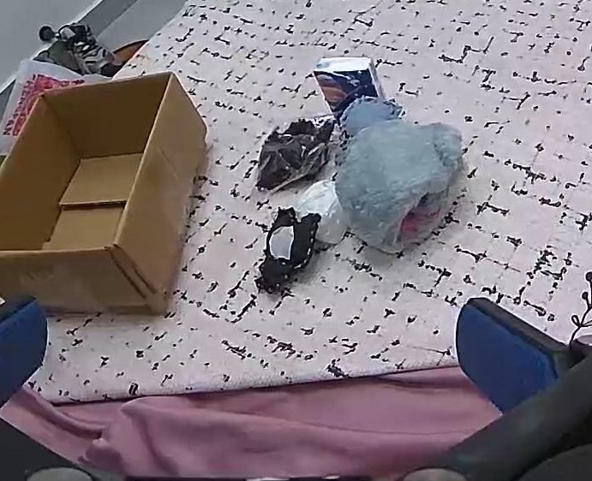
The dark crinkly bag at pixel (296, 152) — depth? 535 millimetres.
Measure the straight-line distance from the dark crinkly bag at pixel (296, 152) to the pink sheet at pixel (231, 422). 235 millimetres.
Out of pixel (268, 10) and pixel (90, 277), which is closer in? Pixel (90, 277).
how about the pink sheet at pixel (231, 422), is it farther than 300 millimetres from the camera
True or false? True.
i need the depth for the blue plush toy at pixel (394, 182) 420 millimetres.
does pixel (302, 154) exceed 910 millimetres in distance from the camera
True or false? False.
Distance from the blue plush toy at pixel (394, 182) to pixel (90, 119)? 328 millimetres.
